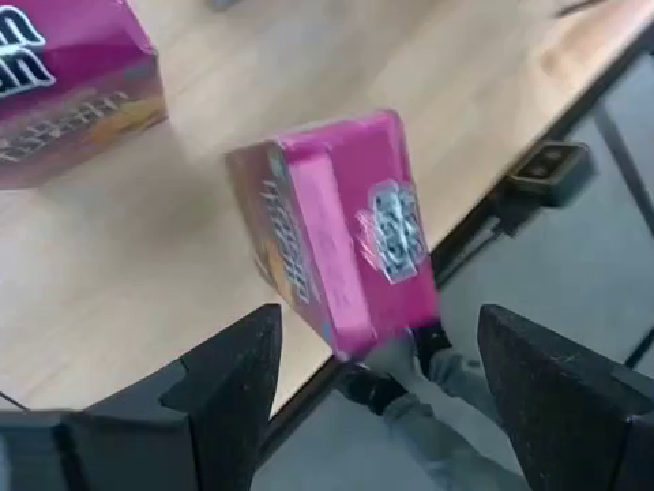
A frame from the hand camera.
Check: the surface at (x=30, y=262) nearer than 9 centimetres to camera?
Answer:
No
Quick one: depth of the surface at (x=649, y=180)?
Answer:
162.0 centimetres
Between the surface at (x=128, y=86) and the surface at (x=185, y=111), what's closest to the camera?
Answer:
The surface at (x=128, y=86)
Depth to the surface at (x=540, y=273), please.
Answer:
148.4 centimetres
